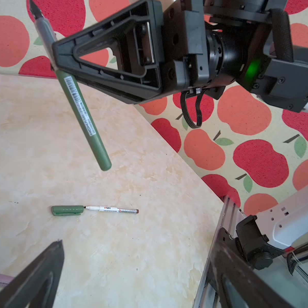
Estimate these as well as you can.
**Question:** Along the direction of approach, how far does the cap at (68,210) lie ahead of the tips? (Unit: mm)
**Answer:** 185

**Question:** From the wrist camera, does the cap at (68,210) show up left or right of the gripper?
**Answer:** left

